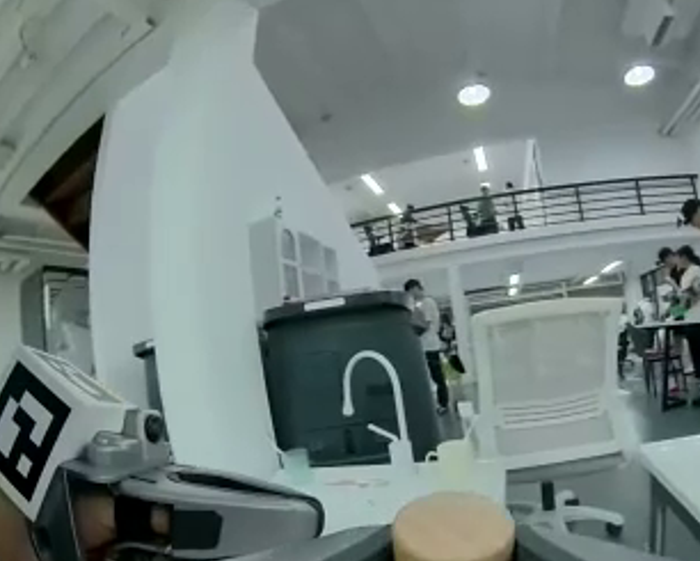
The image puts pixel (328, 101) at a depth of 6.2 metres.
Subtracting the depth of pixel (239, 287) from that of pixel (417, 149) gives 5.2 metres.
From where the picture was taken, pixel (621, 198) is about 5.0 metres away.
